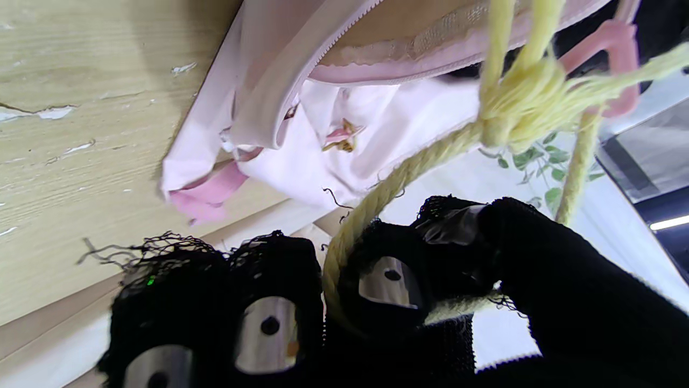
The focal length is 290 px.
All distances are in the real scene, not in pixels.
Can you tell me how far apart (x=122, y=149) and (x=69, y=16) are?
0.105 meters

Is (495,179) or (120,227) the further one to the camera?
(495,179)

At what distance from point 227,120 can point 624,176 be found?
11.355ft

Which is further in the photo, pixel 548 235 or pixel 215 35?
pixel 215 35

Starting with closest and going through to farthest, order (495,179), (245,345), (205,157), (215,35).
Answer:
(245,345), (215,35), (205,157), (495,179)

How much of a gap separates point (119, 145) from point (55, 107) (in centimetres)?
5.2

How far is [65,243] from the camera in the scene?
27.5 cm

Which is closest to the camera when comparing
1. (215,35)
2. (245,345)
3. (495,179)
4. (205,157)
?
(245,345)

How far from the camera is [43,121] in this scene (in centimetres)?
15.7

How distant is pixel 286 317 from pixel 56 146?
19.7 cm

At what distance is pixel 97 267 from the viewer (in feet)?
1.191

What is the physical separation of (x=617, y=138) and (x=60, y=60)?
344.7 centimetres

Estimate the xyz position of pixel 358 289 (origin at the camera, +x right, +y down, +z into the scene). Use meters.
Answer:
(0.005, 0.027, 0.082)

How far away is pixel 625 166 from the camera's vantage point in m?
2.512

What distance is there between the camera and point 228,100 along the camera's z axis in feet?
0.737

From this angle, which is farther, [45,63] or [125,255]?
[125,255]

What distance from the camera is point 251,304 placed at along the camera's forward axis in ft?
0.254

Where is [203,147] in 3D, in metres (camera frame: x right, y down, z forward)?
(-0.120, -0.041, 0.260)

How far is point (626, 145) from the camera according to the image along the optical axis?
2.452 metres

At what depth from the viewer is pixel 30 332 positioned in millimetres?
371

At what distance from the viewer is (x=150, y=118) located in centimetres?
19.9

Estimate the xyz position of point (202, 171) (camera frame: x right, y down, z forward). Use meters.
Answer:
(-0.136, -0.022, 0.291)
